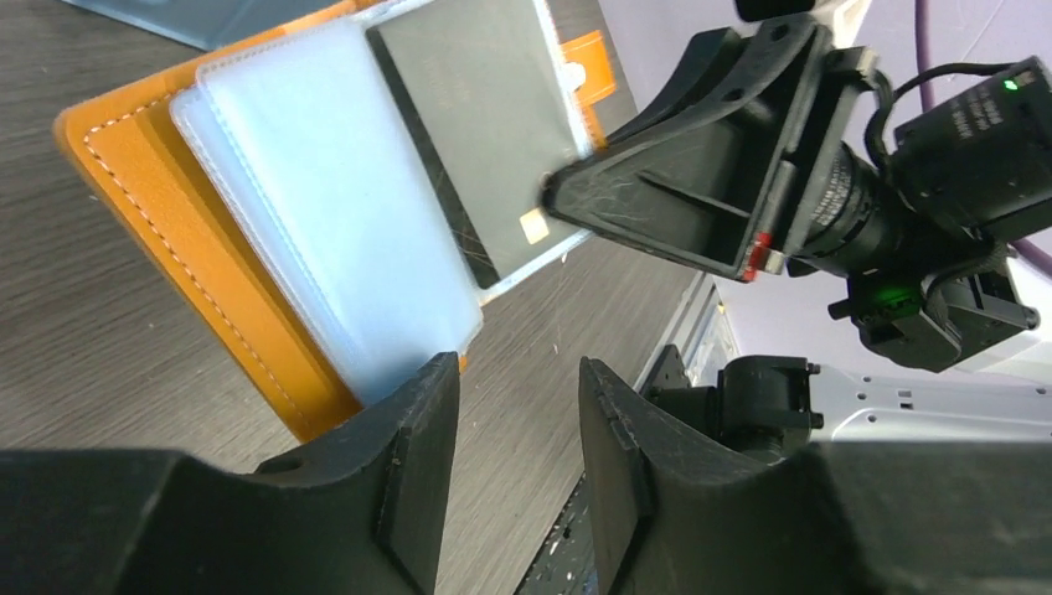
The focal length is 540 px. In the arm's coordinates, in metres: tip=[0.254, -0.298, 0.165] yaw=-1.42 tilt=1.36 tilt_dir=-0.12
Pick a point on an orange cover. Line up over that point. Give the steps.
Orange cover: at (180, 197)
Going straight down, the gripper lands at: (255, 413)
Offset right in the picture ~ -0.086 m
Offset up in the picture ~ 0.015 m
Picture right, in the arm's axes = (cos(yaw), sin(yaw)) = (cos(-1.42), sin(-1.42)) = (0.150, -0.989)
Picture up, in the arm's axes = (-sin(yaw), cos(yaw)) = (0.989, 0.150)
Move = offset right * picture right + offset up * picture up = -0.086 * (0.150, -0.989) + 0.015 * (0.989, 0.150) = (0.002, 0.087) m
Goal = tip + move = (0.254, -0.298) + (0.002, 0.087) = (0.256, -0.211) m
Distance to move = sqrt(0.002**2 + 0.087**2) = 0.087 m
Already lined up (within 0.02 m)? 0.087 >= 0.02, so no
